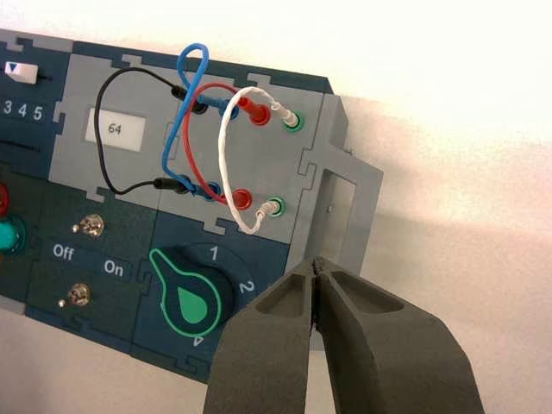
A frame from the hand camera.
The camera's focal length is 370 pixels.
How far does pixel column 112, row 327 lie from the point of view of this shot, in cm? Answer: 28.0 centimetres
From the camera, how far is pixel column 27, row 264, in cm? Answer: 30.1 centimetres
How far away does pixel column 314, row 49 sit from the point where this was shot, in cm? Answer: 32.0 centimetres
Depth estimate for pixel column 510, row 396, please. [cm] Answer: 27.9 centimetres
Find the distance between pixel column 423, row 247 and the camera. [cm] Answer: 29.7 centimetres
